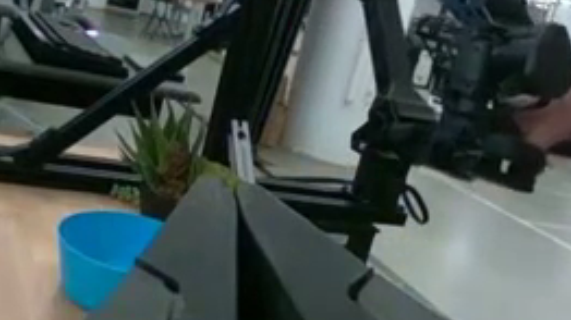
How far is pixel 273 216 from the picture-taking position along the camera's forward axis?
0.093 m

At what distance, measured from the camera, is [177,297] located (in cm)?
6.9

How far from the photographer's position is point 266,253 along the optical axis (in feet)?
0.271

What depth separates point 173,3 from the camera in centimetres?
451.9

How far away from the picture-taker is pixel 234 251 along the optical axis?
3.20 inches

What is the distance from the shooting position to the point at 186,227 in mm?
88

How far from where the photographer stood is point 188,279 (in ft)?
0.239

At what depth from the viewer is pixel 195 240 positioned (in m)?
0.082

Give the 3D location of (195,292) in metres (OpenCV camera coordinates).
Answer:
(-0.009, 0.013, 0.070)

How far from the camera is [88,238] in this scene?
59.9 centimetres
